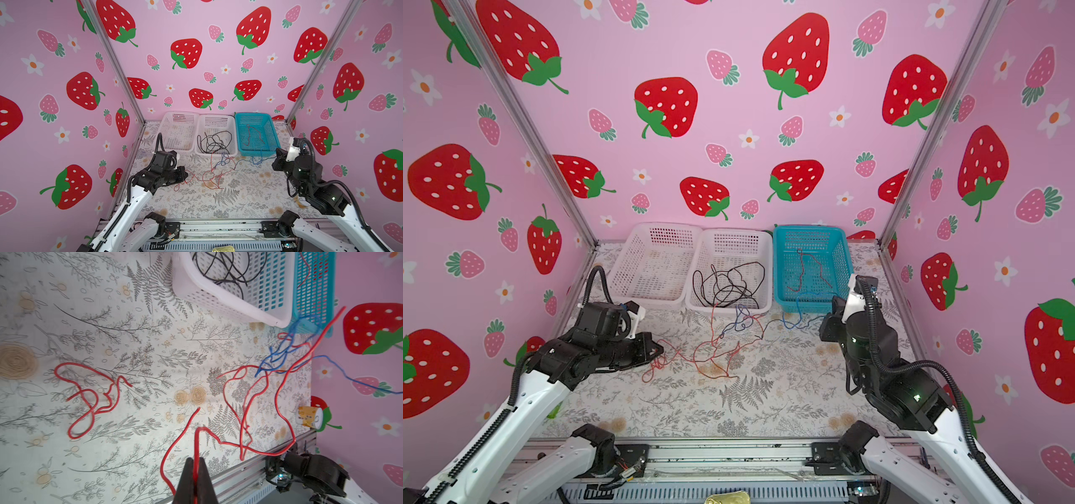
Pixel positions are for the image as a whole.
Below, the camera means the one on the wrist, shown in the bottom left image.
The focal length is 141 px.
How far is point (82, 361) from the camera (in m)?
0.196
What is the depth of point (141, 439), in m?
0.241
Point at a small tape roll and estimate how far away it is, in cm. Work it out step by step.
Position in the image: (310, 419)
Edges: (298, 416), (323, 419)
Size in the image = √((323 - 298)² + (419 - 416)²) = 25 px
Actual size ≈ 9.1 cm
Distance = focal length × actual size / size in the image = 141 × 9.1 / 25 = 51.3 cm
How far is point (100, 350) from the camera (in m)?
0.207
